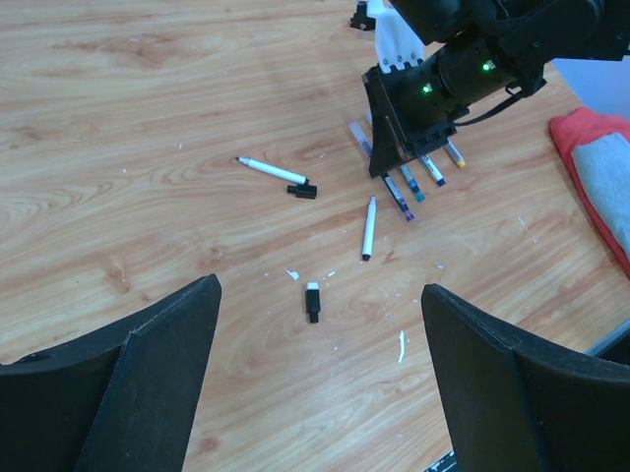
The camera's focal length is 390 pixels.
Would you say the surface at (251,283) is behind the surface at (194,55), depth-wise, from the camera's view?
no
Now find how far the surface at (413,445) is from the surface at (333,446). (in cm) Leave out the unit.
8.2
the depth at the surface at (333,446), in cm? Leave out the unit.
35.1
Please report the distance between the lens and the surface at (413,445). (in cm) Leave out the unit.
37.1
